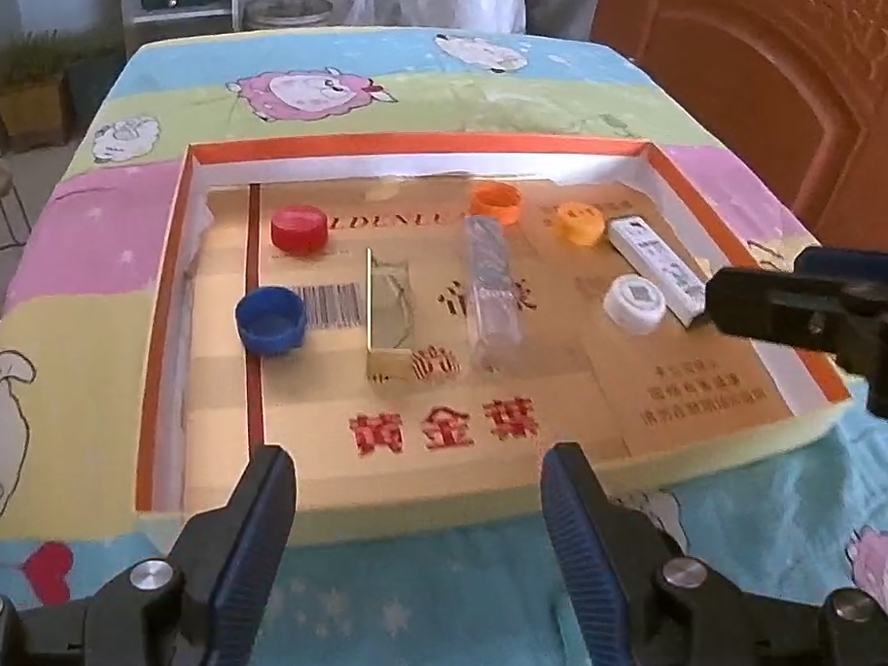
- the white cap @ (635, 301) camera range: 27.8 cm
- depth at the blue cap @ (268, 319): 25.3 cm
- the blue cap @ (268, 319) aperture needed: 3.0 cm
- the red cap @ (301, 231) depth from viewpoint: 29.3 cm
